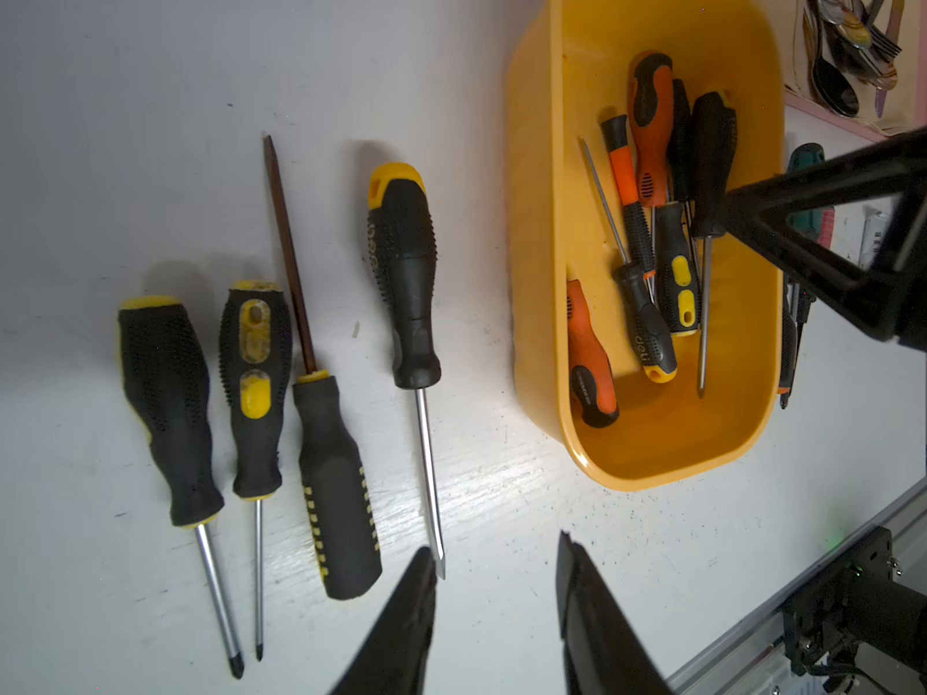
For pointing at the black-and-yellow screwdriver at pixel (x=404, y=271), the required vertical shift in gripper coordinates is up.
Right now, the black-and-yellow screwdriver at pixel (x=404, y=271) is 11.7 cm from the gripper tips.
